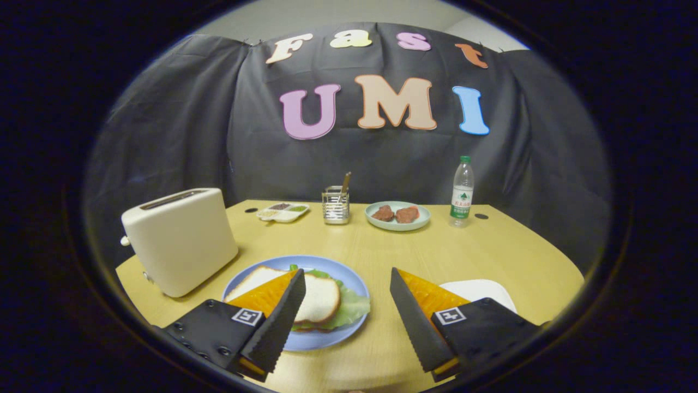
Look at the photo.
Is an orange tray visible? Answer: No.
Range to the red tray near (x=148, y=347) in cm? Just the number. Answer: Red tray not visible.
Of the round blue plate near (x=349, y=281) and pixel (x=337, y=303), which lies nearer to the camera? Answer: pixel (x=337, y=303)
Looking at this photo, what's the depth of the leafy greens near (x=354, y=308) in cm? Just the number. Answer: 18.5
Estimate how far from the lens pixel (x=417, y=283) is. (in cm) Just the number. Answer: 11.3
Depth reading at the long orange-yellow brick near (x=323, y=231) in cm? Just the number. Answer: No long orange-yellow brick in view.
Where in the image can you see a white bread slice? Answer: (x=319, y=297)
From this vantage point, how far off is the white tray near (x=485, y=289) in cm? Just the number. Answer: 19.5
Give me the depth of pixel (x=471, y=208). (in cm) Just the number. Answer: 63.8
